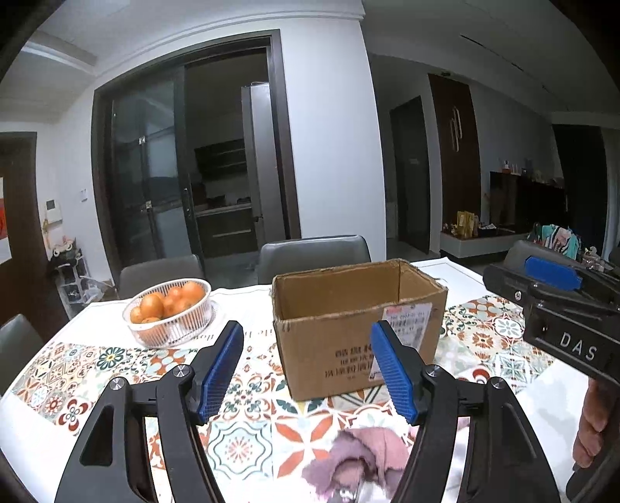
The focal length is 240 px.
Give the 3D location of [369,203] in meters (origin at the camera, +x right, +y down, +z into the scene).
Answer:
(0.413, -0.396, 1.515)

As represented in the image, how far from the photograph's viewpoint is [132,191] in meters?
1.40

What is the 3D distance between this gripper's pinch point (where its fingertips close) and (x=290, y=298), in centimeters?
28.2

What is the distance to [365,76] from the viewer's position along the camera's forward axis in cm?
121.8

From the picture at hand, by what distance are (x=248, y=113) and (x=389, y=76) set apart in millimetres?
2032

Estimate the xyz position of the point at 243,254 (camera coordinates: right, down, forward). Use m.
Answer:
(-0.912, -0.123, 3.369)

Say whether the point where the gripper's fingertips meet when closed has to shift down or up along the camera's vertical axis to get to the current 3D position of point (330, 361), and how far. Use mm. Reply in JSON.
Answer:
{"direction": "down", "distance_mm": 92}

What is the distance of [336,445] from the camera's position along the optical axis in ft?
0.74

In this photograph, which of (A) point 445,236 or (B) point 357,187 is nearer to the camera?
(B) point 357,187

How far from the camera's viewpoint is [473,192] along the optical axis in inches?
90.54

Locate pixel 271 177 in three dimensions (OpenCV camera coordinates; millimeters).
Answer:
(-245, -586, 1541)

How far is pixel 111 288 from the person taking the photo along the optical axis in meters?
1.44

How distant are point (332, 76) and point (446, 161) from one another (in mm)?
1712

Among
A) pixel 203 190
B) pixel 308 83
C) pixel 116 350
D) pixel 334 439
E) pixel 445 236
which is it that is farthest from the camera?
pixel 203 190

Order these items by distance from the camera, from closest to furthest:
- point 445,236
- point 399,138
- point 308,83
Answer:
point 308,83
point 445,236
point 399,138

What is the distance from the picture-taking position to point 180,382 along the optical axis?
0.07 m

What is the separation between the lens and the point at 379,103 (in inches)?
118.94

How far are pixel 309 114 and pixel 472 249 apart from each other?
2091 mm

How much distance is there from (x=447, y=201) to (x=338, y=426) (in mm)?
2754

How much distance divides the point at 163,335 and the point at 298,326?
36.7 centimetres

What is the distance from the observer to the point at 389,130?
10.503 ft

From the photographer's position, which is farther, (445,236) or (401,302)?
(445,236)

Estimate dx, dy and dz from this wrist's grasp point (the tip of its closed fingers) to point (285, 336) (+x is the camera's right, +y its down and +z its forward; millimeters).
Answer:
(-25, 49, 136)

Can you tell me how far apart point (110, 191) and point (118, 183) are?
0.353 feet

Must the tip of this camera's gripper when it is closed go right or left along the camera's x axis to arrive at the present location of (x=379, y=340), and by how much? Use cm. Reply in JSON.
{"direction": "right", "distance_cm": 3.5}

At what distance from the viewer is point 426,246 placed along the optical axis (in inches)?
113.55
